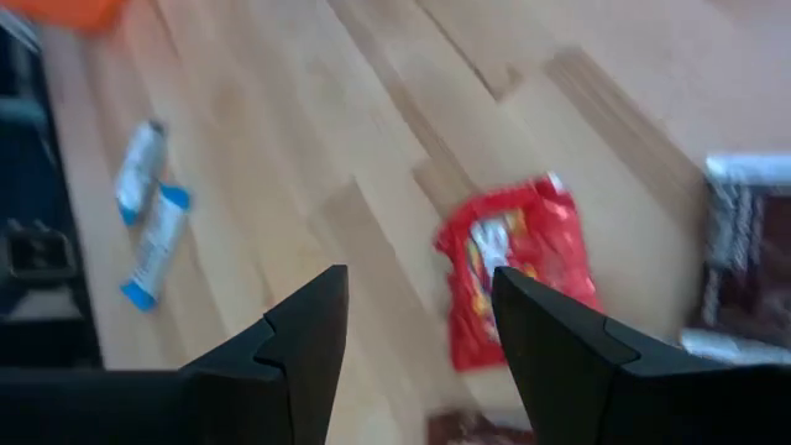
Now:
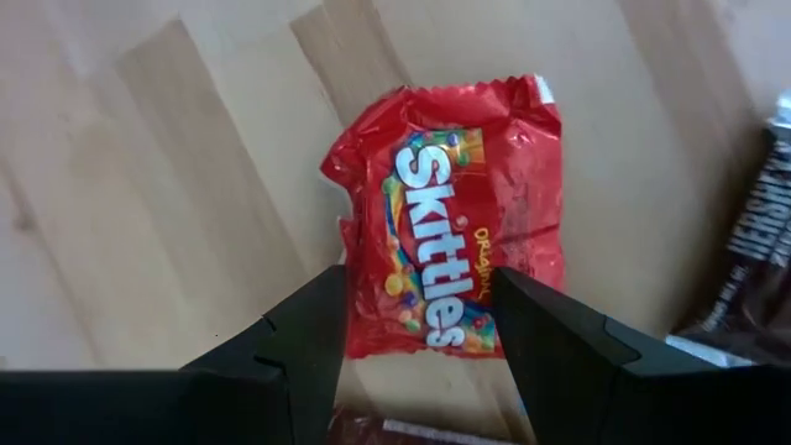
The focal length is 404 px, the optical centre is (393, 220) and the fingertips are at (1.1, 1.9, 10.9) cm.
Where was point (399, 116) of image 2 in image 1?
[473, 209]
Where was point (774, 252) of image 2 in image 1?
[735, 261]
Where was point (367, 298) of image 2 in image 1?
[465, 317]
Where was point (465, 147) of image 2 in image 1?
[513, 220]
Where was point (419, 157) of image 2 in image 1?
[487, 230]
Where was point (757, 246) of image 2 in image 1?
[722, 258]
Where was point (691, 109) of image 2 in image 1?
[656, 178]
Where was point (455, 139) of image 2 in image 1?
[507, 217]
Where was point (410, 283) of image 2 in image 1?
[491, 307]
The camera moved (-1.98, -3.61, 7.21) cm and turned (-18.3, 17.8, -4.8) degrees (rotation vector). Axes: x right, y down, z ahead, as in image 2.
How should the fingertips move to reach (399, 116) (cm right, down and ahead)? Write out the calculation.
Match in image 1: (473, 209)
Lens distortion: small
With the camera's turn undone = (473, 209) rotated by (18.3, -17.8, 4.8) degrees = (353, 76)
Disparity in x = 353 − 399 = -46 px
Pixels from centre = 353 − 393 = -40 px
Depth = (focal length × move right − pixels from centre × move ahead) ÷ disparity = (404 × (-1.98) − (-40) × 7.21) ÷ (-46) = (-799.92 − (-288.4)) ÷ (-46) = -511.52 ÷ (-46) = 11.1 cm
Right of the camera = (x − centre x) × depth ÷ focal length = (399 − 393) × 11.1 ÷ 404 = 0.2 cm
Down from the camera = (y − centre y) × depth ÷ focal length = (116 − 220) × 11.1 ÷ 404 = -2.9 cm
From the fingertips = (right, down, depth) − fingertips = (0.2, -2.9, 11.1) − (1.1, 1.9, 10.9) = (-0.9, -4.8, 0.2) cm
Between the fingers? no
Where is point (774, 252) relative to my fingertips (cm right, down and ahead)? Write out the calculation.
Match in image 1: (735, 261)
Lens distortion: small
With the camera's turn undone = (735, 261) rotated by (18.3, -17.8, 4.8) degrees = (563, 153)
Disparity in x = 563 − 774 = -211 px
Pixels from centre = 563 − 393 = 170 px
Depth = (focal length × move right − pixels from centre × move ahead) ÷ disparity = (404 × (-1.98) − 170 × 7.21) ÷ (-211) = (-799.92 − 1225.7) ÷ (-211) = -2025.62 ÷ (-211) = 9.6 cm
Right of the camera = (x − centre x) × depth ÷ focal length = (774 − 393) × 9.6 ÷ 404 = 9.1 cm
Down from the camera = (y − centre y) × depth ÷ focal length = (252 − 220) × 9.6 ÷ 404 = 0.8 cm
From the fingertips = (right, down, depth) − fingertips = (9.1, 0.8, 9.6) − (1.1, 1.9, 10.9) = (8.0, -1.1, -1.3) cm
Between the fingers? no
